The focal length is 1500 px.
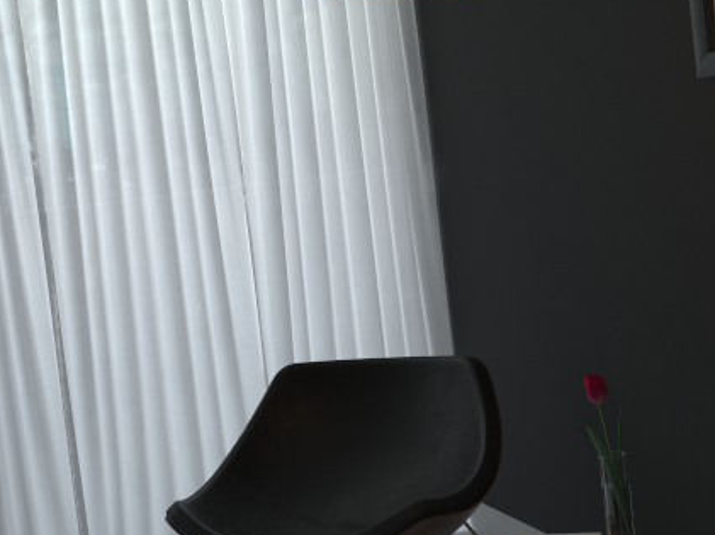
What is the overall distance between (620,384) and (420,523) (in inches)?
28.3

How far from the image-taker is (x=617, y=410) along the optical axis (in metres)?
3.81

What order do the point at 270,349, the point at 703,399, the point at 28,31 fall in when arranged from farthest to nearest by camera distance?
the point at 270,349 > the point at 28,31 > the point at 703,399

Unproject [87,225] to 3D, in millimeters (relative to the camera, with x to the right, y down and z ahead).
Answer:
(-795, -126, 4411)

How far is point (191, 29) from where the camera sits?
4425 mm

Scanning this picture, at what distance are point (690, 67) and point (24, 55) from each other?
1.99 m

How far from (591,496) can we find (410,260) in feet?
3.42

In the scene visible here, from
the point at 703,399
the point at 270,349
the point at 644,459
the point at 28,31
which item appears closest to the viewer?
the point at 703,399

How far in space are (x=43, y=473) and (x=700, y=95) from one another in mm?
2220

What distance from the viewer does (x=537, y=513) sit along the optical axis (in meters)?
4.36

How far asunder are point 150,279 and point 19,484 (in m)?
0.70

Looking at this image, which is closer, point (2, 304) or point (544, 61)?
point (544, 61)

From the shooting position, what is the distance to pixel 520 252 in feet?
13.9

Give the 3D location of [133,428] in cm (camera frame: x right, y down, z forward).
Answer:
(-67, 48, 446)

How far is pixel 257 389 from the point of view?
15.1 ft

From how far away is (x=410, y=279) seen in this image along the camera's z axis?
15.5 feet

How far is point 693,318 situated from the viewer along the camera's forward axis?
3402 mm

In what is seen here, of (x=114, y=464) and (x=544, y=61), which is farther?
(x=114, y=464)

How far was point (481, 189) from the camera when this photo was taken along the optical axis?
4.42 m

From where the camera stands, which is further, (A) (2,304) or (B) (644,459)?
(A) (2,304)

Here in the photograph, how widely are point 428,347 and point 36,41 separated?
154 cm

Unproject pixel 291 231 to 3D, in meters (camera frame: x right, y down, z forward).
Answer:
(-0.20, -0.11, 4.61)

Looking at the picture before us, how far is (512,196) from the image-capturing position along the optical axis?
13.9ft
